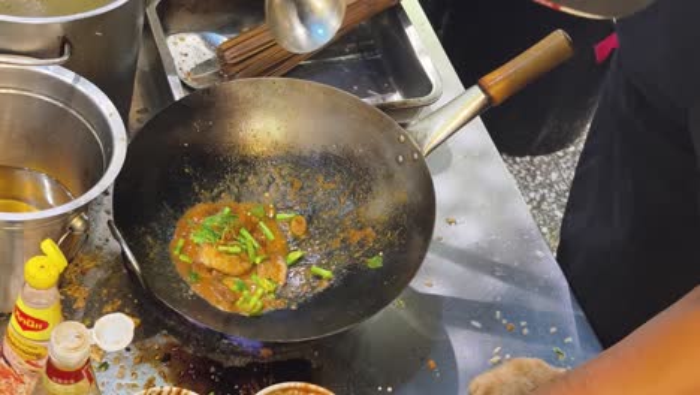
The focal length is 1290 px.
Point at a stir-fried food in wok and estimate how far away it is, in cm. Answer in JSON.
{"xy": [240, 255], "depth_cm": 144.2}
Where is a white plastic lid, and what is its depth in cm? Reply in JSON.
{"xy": [112, 332], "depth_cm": 123.0}
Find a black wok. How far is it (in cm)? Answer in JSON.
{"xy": [326, 189], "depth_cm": 154.0}
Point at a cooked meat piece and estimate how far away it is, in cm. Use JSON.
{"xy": [222, 261], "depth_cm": 142.3}
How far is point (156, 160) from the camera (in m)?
1.455
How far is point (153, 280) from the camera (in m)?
1.396
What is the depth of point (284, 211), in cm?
152.2
